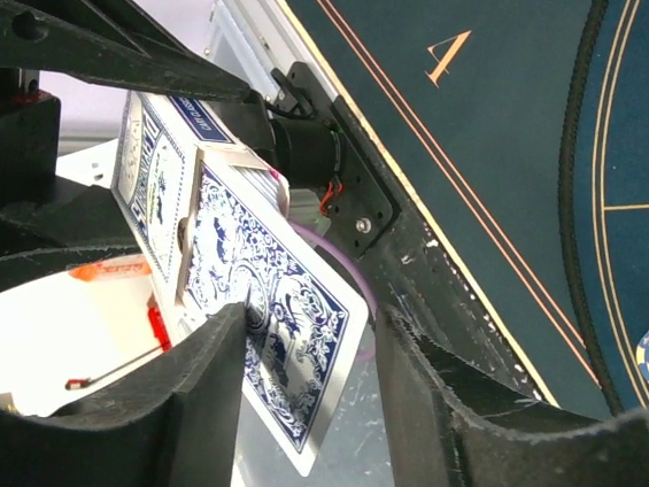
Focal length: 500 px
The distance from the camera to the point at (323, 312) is 12 cm.
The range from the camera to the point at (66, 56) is 15 cm.
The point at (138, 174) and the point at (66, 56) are 5 cm apart.
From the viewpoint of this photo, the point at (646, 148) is 27 cm away.
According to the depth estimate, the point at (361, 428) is 48 cm from the camera.
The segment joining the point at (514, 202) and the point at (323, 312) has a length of 25 cm.
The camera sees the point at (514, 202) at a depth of 33 cm.
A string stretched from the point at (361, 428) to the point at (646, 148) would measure 34 cm.
